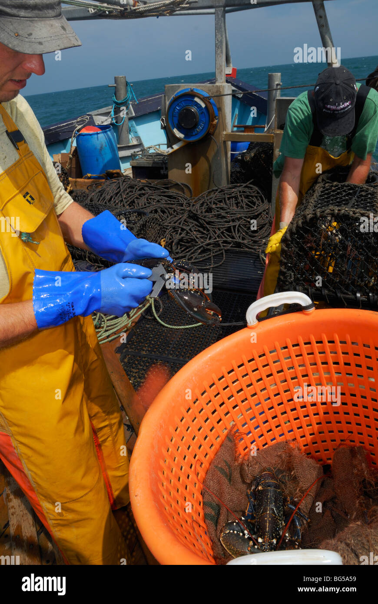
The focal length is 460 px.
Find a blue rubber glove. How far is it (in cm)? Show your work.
Position in the image: (88, 293)
Edges: (32, 303), (151, 282)
Size in the image = sqrt((151 - 32)**2 + (303 - 282)**2) = 121 px
True size ~ 28.8 cm
Distance from the camera = focal length * true size / size in the image = 460 * 28.8 / 121 = 109.5 cm
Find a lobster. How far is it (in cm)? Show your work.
Position in the image: (264, 520)
Edges: (235, 557), (283, 493)
Size in the image = sqrt((283 - 235)**2 + (557 - 493)**2) = 80 px
True size ~ 19.8 cm
Distance from the camera = focal length * true size / size in the image = 460 * 19.8 / 80 = 113.8 cm
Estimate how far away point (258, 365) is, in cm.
115.0
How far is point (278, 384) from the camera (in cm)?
118.7
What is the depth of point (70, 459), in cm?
114.9
